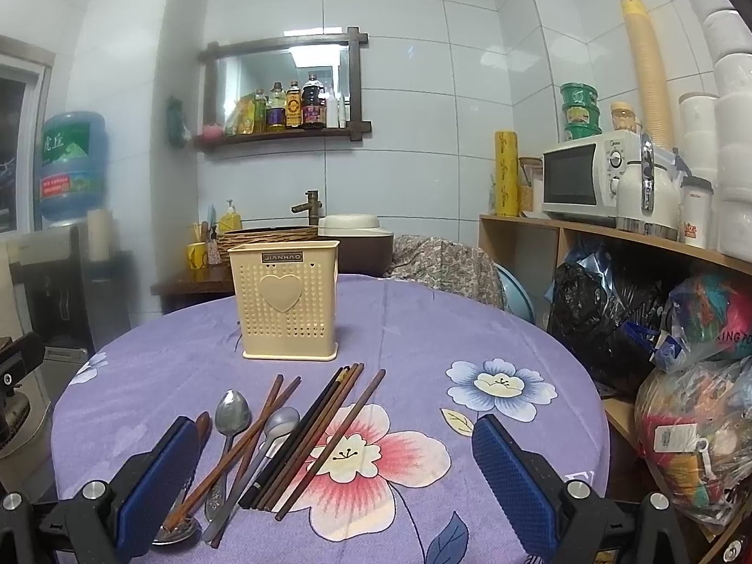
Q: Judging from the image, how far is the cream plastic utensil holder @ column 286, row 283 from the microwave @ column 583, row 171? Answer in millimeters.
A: 928 millimetres
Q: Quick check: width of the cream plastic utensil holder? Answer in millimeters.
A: 131 millimetres
